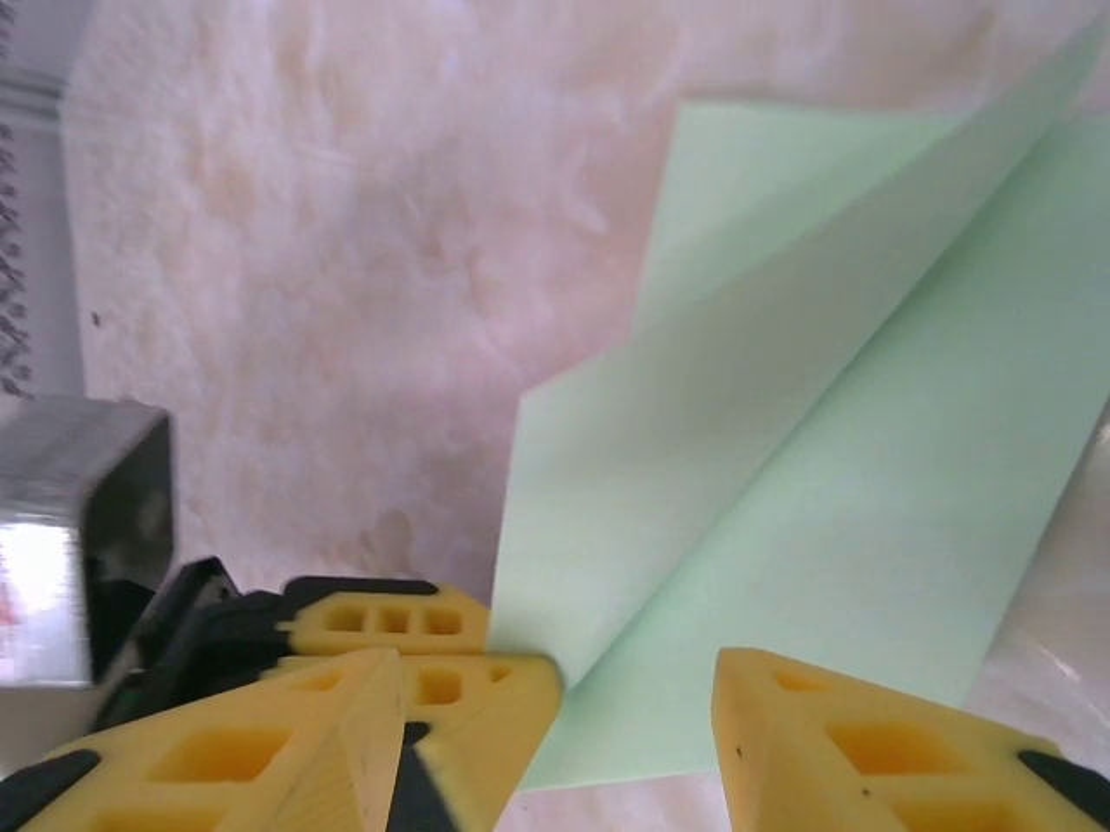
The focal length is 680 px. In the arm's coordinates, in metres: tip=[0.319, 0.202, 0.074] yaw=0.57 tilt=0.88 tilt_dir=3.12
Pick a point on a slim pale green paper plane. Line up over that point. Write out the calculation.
Slim pale green paper plane: at (850, 519)
Going straight down, the gripper lands at: (785, 592)
Offset right in the image ≈ 0.013 m
Offset up in the image ≈ 0.017 m
Image right, in the arm's axes = (cos(yaw), sin(yaw)) = (cos(0.57), sin(0.57)) = (0.842, 0.540)
Image up, in the arm's axes = (-sin(yaw), cos(yaw)) = (-0.540, 0.842)
Move = offset right · image right + offset up · image up = 0.013 · (0.842, 0.540) + 0.017 · (-0.540, 0.842) = (0.002, 0.021) m
New position = tip + move = (0.319, 0.202) + (0.002, 0.021) = (0.321, 0.223) m
Length of the move = √(0.002² + 0.021²) = 0.021 m
Lined up already (within 0.02 m)? 0.021 ≥ 0.02, so no
